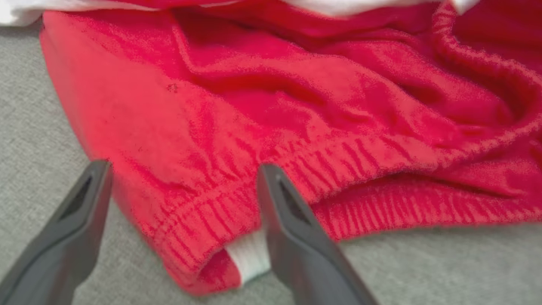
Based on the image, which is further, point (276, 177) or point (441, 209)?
point (441, 209)

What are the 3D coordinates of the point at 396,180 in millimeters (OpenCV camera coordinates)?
(39, 9, 128)

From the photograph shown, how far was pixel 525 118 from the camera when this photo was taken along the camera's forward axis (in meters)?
0.13

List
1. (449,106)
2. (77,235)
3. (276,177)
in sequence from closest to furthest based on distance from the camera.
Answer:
(77,235)
(276,177)
(449,106)

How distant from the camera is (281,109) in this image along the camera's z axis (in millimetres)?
139

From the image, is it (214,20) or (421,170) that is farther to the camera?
(214,20)

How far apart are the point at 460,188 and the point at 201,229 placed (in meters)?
0.08

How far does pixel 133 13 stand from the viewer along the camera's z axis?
0.16 m

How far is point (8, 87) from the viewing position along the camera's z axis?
15.4 cm

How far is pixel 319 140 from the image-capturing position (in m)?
0.13

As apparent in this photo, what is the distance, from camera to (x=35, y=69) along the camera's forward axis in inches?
6.43

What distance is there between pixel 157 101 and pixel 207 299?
0.07 metres

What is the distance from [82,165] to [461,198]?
0.13m

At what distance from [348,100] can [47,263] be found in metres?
0.11

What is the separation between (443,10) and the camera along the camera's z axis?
0.470ft

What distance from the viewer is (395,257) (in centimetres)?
11.7

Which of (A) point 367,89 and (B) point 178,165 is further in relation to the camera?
(A) point 367,89

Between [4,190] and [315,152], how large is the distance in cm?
11.1

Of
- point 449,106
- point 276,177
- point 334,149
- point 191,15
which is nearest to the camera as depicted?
point 276,177

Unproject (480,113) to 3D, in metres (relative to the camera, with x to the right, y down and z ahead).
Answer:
(0.069, -0.013, 0.141)

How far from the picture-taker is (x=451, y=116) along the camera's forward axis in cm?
14.2

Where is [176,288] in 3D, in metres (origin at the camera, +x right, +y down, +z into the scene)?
(-0.027, 0.039, 0.104)

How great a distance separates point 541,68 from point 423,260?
0.08 m
